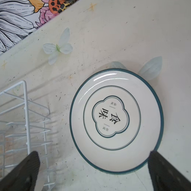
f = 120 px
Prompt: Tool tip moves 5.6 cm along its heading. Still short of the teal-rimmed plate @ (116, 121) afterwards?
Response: yep

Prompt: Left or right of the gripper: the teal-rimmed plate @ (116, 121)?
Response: right

